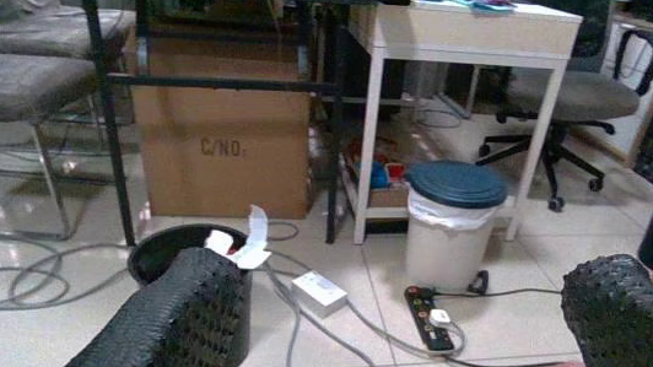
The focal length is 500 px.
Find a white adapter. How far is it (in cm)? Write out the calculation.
Position in the image: (317, 292)
Edge pixels: (307, 307), (327, 280)
Apparent size = √((327 - 307)² + (307 - 280)²) = 34 px
True size ≈ 8.9 cm
Depth = focal length × true size / apparent size = 500 × 8.9 / 34 = 130.9 cm
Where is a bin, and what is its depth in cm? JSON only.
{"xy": [457, 197], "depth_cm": 121.9}
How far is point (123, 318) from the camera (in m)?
0.07
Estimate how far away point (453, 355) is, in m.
1.19
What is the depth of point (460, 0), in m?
1.33
